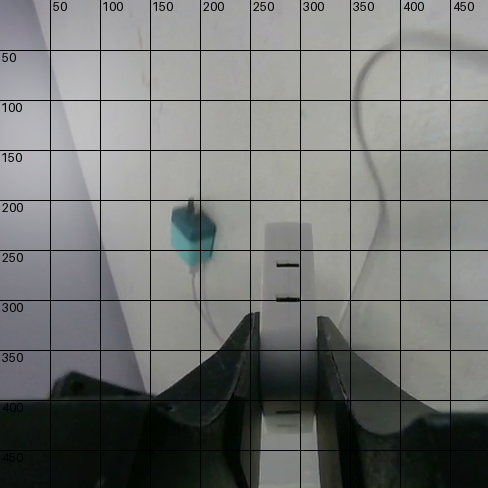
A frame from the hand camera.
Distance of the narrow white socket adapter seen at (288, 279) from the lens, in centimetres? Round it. The depth at the narrow white socket adapter seen at (288, 279) is 13 centimeters.
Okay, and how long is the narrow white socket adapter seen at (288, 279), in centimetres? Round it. The real-world length of the narrow white socket adapter seen at (288, 279) comes to approximately 7 centimeters.
